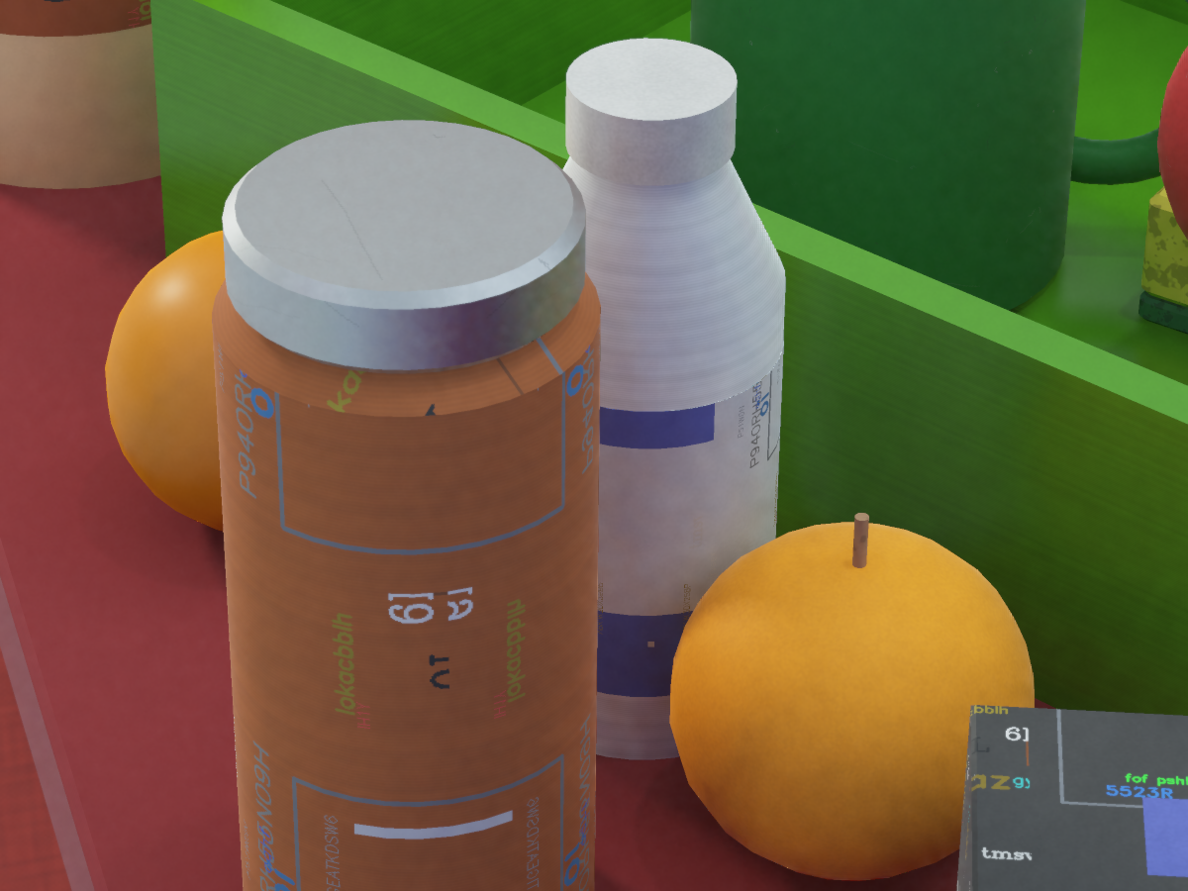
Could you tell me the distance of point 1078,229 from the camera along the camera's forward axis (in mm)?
901

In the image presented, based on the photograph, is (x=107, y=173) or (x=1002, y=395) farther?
(x=107, y=173)

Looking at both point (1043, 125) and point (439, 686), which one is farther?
point (1043, 125)

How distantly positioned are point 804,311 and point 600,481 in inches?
2.71

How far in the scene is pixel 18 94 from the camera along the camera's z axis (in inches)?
35.64

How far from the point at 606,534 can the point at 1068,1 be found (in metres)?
0.191

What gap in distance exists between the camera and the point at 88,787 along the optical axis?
735 mm

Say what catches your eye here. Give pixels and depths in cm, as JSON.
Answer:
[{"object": "jar", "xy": [411, 513], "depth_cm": 61.9}]

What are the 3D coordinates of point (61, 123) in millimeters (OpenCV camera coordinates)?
(-123, -74, 909)

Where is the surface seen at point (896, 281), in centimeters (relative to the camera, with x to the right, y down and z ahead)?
(5.7, -3.1, 74.3)

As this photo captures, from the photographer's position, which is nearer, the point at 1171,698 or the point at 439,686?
the point at 439,686

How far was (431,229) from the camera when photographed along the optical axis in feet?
2.025

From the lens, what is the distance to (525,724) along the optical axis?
651mm

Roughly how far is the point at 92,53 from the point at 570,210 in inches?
11.95

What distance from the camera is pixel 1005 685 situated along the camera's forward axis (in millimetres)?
689

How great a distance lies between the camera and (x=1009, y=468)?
2.420ft

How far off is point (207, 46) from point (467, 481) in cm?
24.7

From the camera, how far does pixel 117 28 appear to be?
0.898 m
